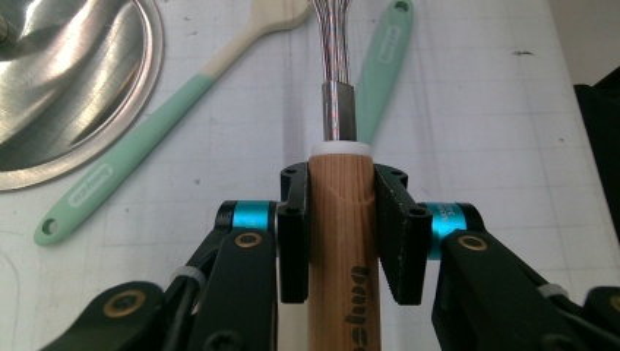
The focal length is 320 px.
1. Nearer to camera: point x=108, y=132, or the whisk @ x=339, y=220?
The whisk @ x=339, y=220.
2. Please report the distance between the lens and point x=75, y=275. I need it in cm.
About 14.2 cm.
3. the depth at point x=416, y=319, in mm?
About 138 mm.
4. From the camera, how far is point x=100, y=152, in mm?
About 155 mm.
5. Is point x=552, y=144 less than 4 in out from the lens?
No.
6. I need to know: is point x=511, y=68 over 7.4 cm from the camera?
Yes.
